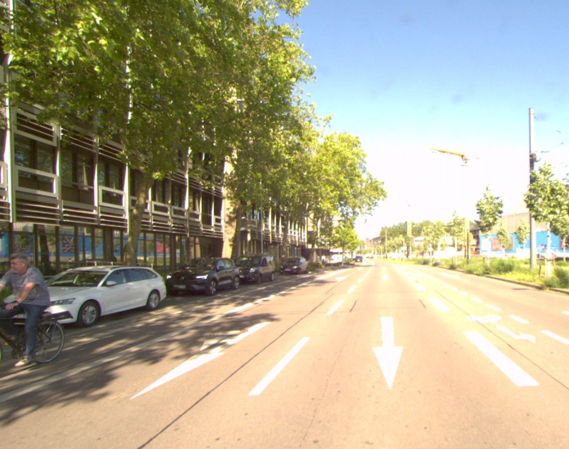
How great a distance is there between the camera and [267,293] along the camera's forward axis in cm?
1799

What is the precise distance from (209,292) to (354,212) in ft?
115

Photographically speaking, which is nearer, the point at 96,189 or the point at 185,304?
the point at 185,304

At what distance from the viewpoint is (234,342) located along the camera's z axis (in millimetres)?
8166

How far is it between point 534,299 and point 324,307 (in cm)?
694

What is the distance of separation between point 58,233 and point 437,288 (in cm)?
1992

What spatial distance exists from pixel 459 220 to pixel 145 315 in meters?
30.8

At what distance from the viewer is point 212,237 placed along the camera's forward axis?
136 ft

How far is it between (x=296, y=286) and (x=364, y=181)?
26289mm

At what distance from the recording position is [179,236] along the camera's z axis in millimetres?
36894

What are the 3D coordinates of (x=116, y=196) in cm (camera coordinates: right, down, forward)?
(-1021, -160, 2890)

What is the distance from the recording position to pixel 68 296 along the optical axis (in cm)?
1080

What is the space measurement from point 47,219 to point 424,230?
44.0 m

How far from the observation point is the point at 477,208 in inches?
1005

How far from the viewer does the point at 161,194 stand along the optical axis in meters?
34.2

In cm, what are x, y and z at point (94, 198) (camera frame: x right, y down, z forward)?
(-1045, -132, 2628)

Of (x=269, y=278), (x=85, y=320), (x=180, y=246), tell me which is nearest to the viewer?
(x=85, y=320)

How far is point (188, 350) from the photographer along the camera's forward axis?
7.77 metres

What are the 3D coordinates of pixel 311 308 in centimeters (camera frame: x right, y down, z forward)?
(98, 273, 1231)

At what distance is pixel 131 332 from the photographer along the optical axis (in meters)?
10.5

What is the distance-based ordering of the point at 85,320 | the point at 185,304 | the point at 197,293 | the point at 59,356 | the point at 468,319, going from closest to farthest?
the point at 59,356
the point at 468,319
the point at 85,320
the point at 185,304
the point at 197,293

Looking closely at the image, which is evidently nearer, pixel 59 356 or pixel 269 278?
pixel 59 356

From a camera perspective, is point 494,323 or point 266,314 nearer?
point 494,323
